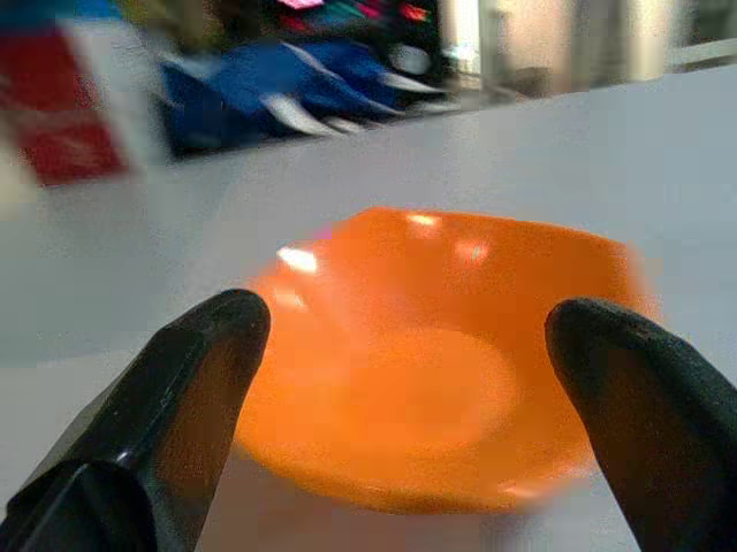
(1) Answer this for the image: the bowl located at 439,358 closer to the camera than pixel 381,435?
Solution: no
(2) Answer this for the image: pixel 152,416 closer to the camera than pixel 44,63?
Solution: yes
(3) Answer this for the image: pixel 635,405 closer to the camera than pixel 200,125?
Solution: yes
